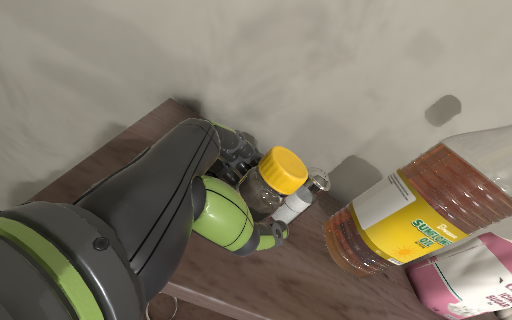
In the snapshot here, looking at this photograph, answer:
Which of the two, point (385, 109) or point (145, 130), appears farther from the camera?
point (385, 109)

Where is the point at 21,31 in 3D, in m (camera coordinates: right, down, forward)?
(-0.332, -0.182, 0.289)

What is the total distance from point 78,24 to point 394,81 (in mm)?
437

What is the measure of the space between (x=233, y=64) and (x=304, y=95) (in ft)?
0.366

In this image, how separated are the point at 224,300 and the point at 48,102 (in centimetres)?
43.4

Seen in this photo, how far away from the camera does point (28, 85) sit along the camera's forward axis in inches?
13.20

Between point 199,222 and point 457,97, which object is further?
point 457,97

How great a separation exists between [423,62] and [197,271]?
14.01 inches

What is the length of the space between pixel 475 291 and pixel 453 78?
291 mm

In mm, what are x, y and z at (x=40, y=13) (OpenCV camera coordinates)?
(-289, -197, 274)

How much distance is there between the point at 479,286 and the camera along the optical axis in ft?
0.908

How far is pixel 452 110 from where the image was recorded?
293 mm

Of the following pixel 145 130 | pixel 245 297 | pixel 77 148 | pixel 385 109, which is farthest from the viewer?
pixel 77 148

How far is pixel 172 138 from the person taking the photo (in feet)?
0.358

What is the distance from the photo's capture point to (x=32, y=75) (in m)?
0.325

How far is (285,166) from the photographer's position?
0.155 metres

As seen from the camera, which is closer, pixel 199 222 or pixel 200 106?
pixel 199 222

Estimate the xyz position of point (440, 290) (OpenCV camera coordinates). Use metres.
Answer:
(0.275, 0.195, 0.304)

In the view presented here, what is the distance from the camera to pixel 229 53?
0.916 ft

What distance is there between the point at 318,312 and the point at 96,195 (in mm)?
230

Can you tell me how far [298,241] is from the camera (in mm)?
261

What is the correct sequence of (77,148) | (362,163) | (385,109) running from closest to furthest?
(385,109) → (362,163) → (77,148)

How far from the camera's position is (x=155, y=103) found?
0.332m
